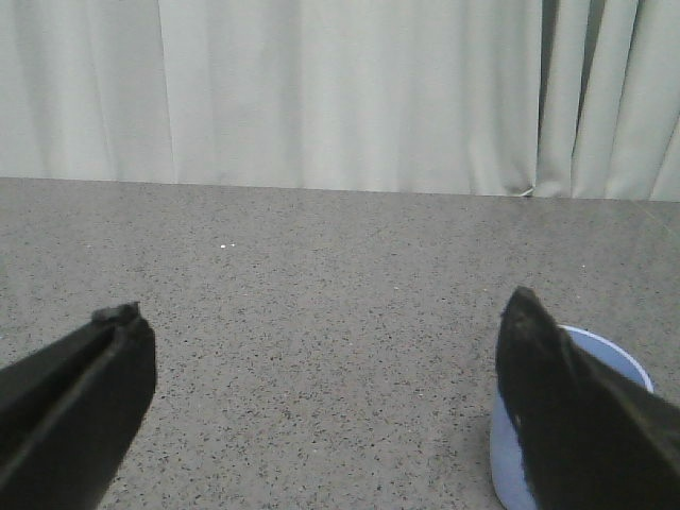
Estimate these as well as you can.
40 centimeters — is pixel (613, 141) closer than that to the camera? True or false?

False.

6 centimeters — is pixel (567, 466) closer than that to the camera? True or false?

False.

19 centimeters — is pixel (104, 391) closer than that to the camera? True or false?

True.

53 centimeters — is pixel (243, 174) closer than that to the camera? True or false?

False.

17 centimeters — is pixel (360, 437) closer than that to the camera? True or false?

False.

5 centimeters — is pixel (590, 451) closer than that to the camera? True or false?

False.

